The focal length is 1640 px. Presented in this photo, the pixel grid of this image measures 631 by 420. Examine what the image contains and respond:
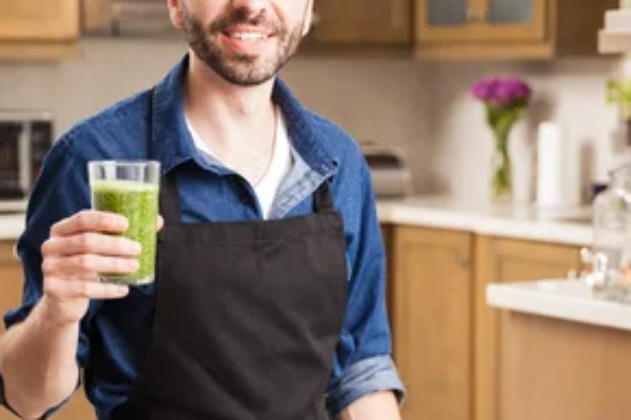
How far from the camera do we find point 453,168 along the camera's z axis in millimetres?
6671

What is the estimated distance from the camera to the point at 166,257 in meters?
1.87

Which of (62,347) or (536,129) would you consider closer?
(62,347)

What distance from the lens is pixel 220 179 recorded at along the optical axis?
1.97 meters

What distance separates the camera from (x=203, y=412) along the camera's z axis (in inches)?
73.8

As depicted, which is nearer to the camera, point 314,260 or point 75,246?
point 75,246

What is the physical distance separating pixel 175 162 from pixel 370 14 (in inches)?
173

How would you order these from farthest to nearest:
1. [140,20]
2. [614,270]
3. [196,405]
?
[140,20] > [614,270] > [196,405]

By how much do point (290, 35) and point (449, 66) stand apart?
485cm

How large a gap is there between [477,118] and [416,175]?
404mm

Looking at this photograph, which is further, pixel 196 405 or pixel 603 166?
pixel 603 166

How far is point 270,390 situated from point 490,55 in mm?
4079

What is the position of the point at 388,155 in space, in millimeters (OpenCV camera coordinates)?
(274, -204, 6171)

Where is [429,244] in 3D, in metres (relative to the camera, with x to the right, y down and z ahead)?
(0.40, 0.12, 5.75)

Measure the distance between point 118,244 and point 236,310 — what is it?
0.39m

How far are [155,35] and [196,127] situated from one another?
13.9ft

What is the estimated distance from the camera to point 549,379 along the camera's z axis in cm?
366

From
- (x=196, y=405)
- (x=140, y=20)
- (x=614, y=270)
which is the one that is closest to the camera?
(x=196, y=405)

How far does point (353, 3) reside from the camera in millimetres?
6220

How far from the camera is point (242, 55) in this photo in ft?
6.18

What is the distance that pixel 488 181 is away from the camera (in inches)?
254

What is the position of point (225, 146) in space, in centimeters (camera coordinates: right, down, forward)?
(-11, -8, 199)

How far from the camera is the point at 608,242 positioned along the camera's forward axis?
11.8 feet
